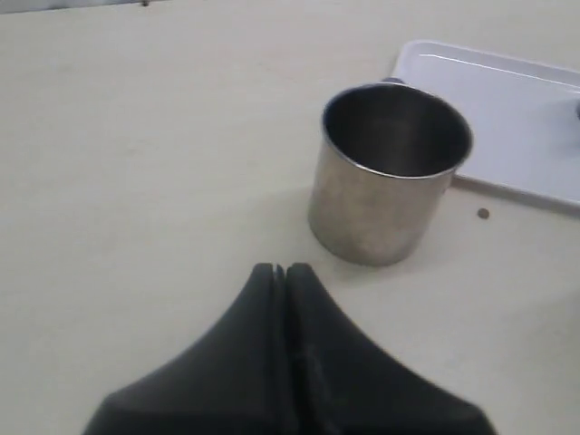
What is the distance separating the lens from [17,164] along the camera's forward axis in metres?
0.314

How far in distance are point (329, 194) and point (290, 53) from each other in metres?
0.238

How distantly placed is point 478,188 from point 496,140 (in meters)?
0.059

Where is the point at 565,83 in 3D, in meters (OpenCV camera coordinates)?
(0.263, -0.107, 0.428)

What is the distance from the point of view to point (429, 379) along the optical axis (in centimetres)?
22.7

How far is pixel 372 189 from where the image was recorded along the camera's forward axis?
0.227 metres

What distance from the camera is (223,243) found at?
0.278 m

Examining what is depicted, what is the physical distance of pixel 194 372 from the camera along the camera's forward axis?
65 millimetres

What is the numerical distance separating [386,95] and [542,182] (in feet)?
0.503

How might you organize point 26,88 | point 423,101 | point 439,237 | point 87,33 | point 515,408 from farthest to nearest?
point 87,33 > point 26,88 > point 439,237 > point 423,101 > point 515,408

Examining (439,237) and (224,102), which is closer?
(439,237)

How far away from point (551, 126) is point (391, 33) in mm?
193

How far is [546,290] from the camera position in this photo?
0.881 ft

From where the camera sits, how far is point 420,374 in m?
0.229

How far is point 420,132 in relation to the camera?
0.262 metres

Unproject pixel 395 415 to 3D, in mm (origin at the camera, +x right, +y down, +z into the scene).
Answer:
(12, 25, 52)

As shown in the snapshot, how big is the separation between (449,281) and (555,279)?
0.066m

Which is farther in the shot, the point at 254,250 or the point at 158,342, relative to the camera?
the point at 254,250

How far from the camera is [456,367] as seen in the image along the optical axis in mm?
232

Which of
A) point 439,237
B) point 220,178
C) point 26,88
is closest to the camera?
point 439,237

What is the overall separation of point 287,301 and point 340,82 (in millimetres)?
345

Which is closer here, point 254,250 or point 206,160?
point 254,250

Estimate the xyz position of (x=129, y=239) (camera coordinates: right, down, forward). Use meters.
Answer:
(-0.098, 0.026, 0.275)
